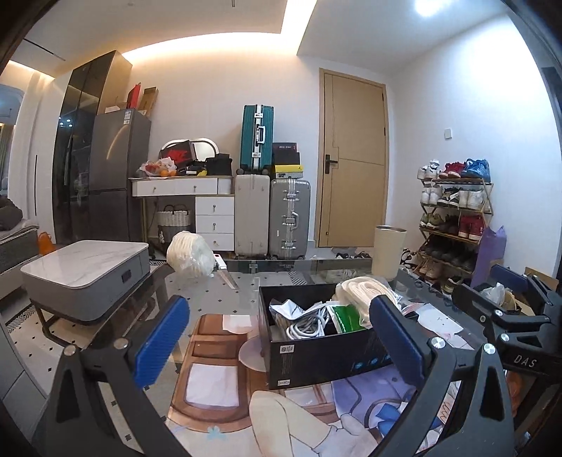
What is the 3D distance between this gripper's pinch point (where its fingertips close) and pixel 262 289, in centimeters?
15.3

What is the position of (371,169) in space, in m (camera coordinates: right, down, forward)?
(1.075, -0.754, 2.286)

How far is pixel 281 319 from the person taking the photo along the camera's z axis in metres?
0.22

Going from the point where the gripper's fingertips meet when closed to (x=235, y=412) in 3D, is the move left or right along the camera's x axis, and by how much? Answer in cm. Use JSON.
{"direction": "left", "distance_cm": 4.0}

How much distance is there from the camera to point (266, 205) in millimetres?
1772

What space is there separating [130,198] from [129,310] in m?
1.75

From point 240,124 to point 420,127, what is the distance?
191.3 centimetres

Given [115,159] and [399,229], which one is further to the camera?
[115,159]

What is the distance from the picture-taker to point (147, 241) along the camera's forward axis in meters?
1.81

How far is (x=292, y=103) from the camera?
2.02 meters

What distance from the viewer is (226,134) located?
201.5cm

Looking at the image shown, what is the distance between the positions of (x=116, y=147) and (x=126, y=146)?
116 mm

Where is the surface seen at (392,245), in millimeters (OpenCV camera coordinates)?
(260, 27, 447)

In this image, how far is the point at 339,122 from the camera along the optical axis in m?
2.12

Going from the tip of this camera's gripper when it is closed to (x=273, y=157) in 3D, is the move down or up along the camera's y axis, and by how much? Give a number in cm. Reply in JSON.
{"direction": "up", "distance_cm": 70.7}

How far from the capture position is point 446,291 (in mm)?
1191

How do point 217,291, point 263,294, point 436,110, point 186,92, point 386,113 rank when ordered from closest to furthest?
point 263,294
point 217,291
point 436,110
point 186,92
point 386,113

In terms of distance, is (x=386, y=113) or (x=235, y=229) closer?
(x=235, y=229)

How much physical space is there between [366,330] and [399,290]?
0.30 m

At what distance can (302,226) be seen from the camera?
6.013 ft

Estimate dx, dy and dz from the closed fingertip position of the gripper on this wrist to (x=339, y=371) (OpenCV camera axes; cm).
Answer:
(6.5, 11.2, 6.1)

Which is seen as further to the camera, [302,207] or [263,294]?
[302,207]

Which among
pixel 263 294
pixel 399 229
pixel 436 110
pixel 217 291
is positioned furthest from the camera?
pixel 436 110

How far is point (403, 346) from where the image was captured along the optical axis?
0.07m

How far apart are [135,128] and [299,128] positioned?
5.475 ft

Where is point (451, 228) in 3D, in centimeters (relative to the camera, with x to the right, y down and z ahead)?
(128.8, -4.2, 123.8)

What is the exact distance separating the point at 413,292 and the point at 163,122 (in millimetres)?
2539
